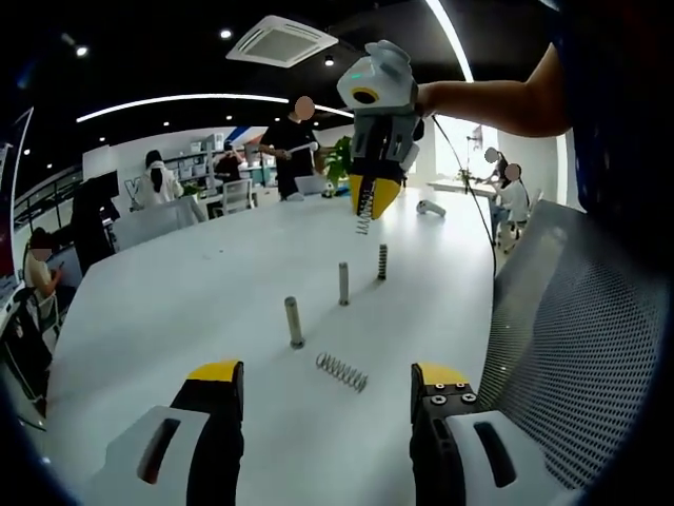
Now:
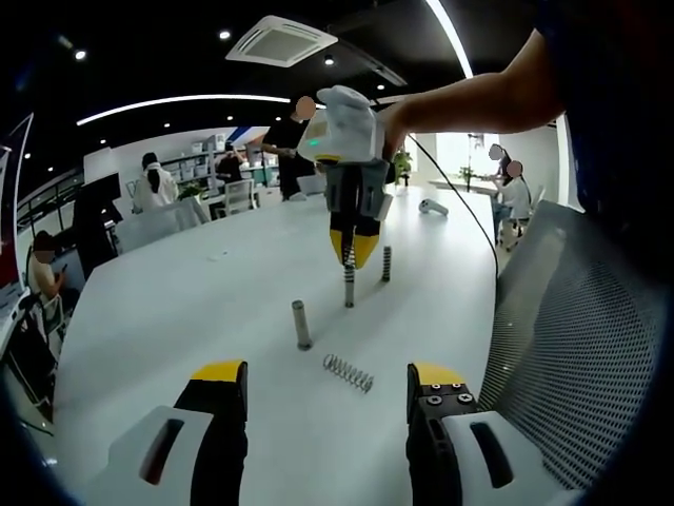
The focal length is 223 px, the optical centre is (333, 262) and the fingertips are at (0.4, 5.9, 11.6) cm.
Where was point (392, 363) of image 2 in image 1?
[388, 361]
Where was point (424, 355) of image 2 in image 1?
[423, 355]
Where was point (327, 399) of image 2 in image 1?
[322, 398]
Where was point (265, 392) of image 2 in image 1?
[259, 392]
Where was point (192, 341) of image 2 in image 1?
[187, 338]
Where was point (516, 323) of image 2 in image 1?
[514, 323]
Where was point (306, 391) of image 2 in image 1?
[301, 390]
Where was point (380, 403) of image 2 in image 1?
[377, 402]
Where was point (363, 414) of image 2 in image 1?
[359, 414]
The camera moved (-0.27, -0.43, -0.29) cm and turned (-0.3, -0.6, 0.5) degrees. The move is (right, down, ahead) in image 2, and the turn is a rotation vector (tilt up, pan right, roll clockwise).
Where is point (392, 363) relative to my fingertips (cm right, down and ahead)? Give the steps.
In image 1: (388, 361)
Lens distortion: small
Corrected for the turn = (388, 361) rotated by (0.3, 0.6, -0.5) degrees = (391, 359)
Shift in y = 359 - 363 = -4 px, too small to triangulate
Depth by eye ≈ 20.5 cm
Right of the camera ≈ 6.0 cm
Down from the camera ≈ 10.2 cm
From the fingertips = (right, down, depth) - fingertips = (6.0, 10.2, 20.5) - (0.4, 5.9, 11.6) = (5.6, 4.3, 8.9) cm
If I closed now, would that point be between the fingertips? no
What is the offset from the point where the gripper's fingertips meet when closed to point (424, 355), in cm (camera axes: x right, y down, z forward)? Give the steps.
In image 1: (423, 355)
Lens distortion: too large to triangulate
Depth by eye ≈ 20.7 cm
Right of the camera ≈ 9.6 cm
Down from the camera ≈ 9.8 cm
From the fingertips = (right, down, depth) - fingertips = (9.6, 9.8, 20.7) - (0.4, 5.9, 11.6) = (9.2, 3.9, 9.1) cm
If I closed now, would that point be between the fingertips? no
